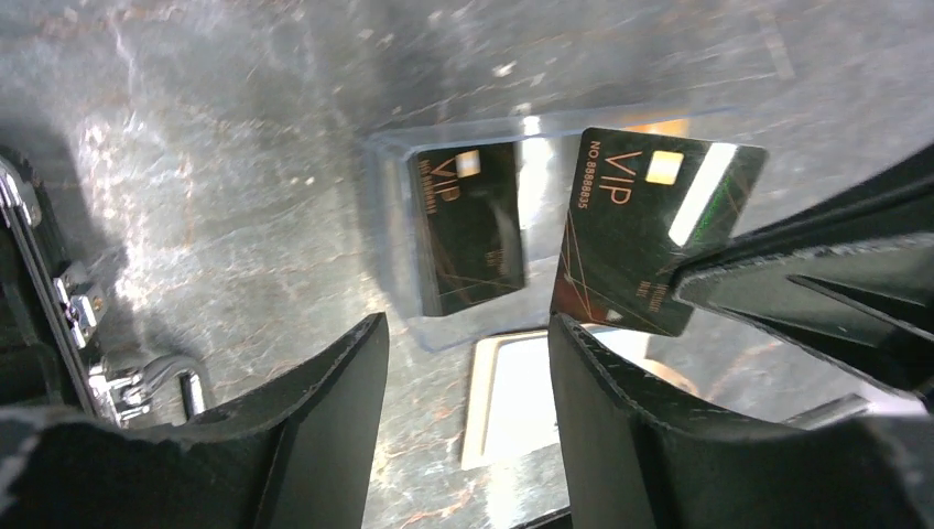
What depth would a depth sensor at the camera report for the thin credit card @ (663, 186)? Measure in millimeters. Digits only.
152
Looking at the thin credit card @ (663, 186), how wide is it? Measure in millimeters. Digits only.
52
